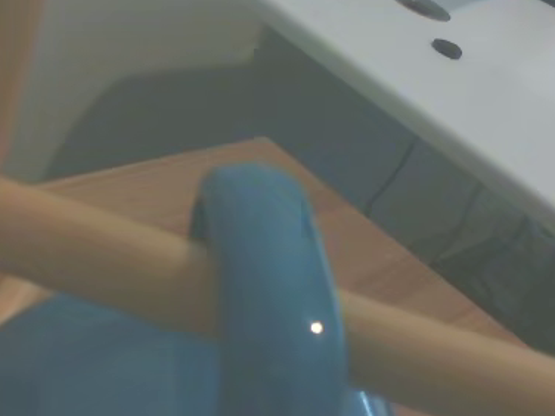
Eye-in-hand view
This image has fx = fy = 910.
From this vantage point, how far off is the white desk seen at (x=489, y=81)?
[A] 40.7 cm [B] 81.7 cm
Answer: B
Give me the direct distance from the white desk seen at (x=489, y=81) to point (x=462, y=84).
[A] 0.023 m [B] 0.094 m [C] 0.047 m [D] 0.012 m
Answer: C
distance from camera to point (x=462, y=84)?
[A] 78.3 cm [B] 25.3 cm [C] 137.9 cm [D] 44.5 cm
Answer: A
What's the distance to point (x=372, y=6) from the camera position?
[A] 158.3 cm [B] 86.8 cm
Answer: B
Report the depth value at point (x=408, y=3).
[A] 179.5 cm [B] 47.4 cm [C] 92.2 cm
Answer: C
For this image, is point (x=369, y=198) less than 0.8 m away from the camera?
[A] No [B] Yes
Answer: A
